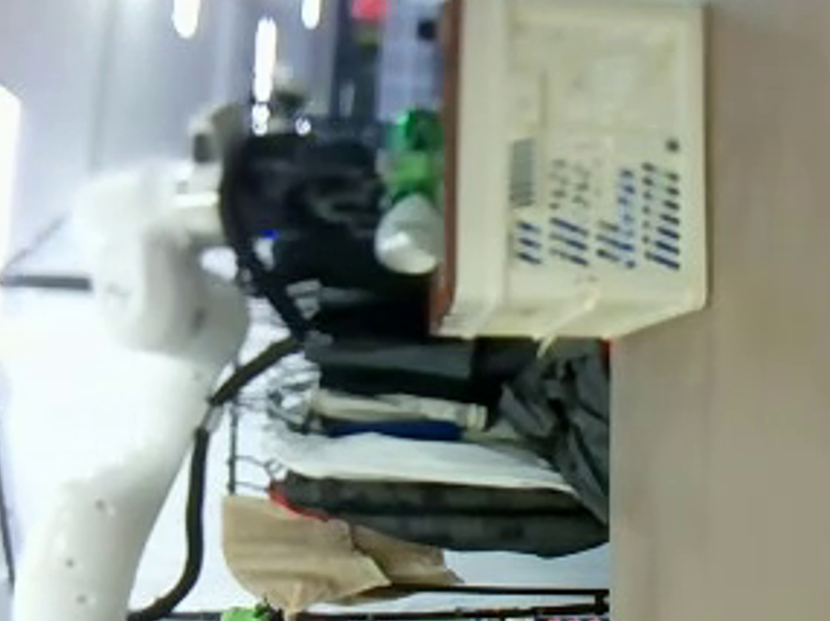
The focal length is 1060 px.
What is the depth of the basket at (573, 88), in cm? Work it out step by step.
Real size ≈ 20.2 cm
Edge pixels: (449, 161), (704, 169)
Size in pixels = √((704 − 449)² + (169 − 161)²) = 255 px
Depth = focal length × real size / size in pixels = 1060 × 20.2 / 255 = 84.0 cm
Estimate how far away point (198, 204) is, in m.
0.893
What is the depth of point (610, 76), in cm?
81.6
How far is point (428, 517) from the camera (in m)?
2.053
